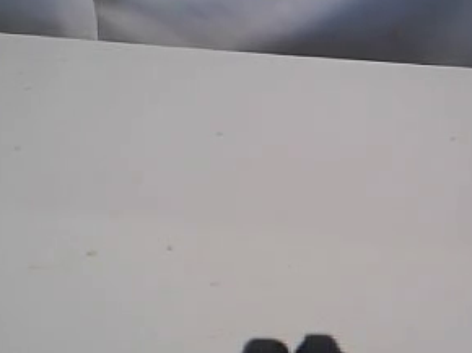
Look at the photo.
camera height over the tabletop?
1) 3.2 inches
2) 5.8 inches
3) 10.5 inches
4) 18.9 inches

3

